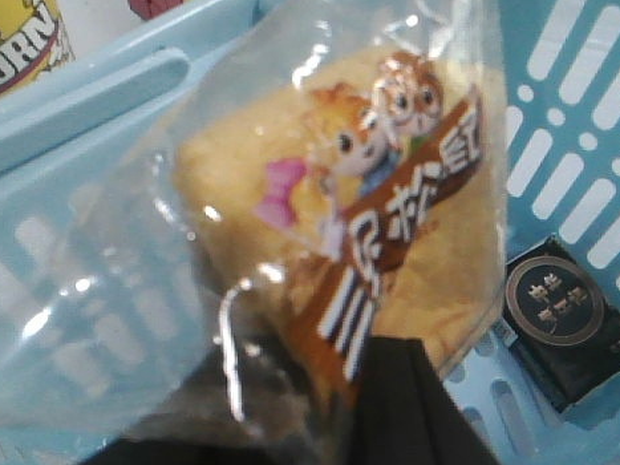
A gripper closing on the small dark packet needs an opening of about 7.2cm.
In camera coordinates, the small dark packet has a depth of 32.0cm.
